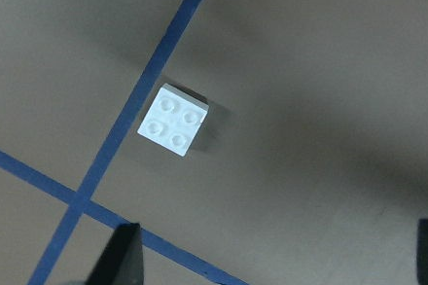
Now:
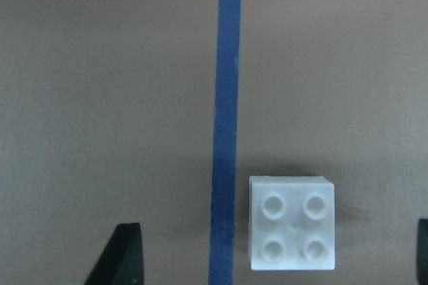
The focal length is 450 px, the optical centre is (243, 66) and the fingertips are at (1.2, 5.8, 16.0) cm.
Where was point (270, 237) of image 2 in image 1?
[155, 121]
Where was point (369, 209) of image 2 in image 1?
[223, 136]
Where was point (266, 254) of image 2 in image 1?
[148, 128]
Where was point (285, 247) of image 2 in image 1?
[161, 130]
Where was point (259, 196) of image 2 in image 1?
[161, 96]
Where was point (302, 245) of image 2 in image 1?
[171, 134]
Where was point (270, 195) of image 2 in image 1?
[168, 99]
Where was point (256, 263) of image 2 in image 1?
[141, 130]
